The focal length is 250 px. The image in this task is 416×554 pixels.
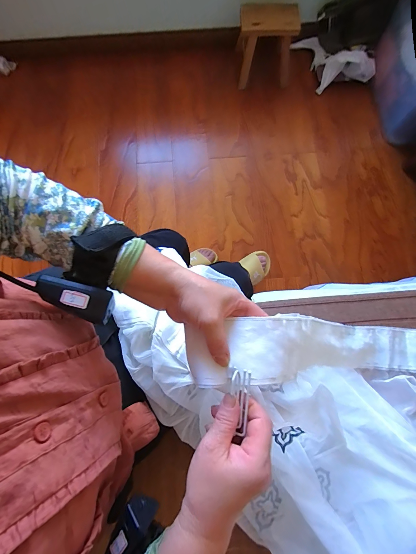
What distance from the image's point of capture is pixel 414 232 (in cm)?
109.1

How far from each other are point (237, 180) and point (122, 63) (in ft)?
2.659

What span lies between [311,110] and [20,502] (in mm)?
1554

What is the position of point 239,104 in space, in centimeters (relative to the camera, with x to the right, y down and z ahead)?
(15.5, -84.3, 123.4)

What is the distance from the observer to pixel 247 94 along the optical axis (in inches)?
48.63

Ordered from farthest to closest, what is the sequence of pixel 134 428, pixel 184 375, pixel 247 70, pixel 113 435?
pixel 247 70 → pixel 184 375 → pixel 134 428 → pixel 113 435

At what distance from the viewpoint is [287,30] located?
1.030 metres

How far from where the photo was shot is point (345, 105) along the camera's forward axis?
1217 mm

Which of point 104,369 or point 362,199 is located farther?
point 362,199

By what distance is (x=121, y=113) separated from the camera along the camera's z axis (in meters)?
1.224

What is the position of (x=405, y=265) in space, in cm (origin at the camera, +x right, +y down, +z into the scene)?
(82.5, -4.9, 105.7)

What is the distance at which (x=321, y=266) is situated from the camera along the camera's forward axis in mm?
1049

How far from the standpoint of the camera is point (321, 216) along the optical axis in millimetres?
1108

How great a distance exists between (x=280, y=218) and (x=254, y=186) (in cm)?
18.9

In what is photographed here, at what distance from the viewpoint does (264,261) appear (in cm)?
91.6

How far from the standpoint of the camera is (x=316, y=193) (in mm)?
1126

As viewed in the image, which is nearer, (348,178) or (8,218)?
(8,218)

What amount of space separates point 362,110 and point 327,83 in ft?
0.681

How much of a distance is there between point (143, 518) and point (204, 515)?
80 mm

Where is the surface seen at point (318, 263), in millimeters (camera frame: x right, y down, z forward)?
(460, -54, 1051)

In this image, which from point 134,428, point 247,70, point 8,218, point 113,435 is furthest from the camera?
point 247,70

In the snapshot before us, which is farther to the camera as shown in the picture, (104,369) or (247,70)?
(247,70)

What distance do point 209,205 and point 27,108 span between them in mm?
1083
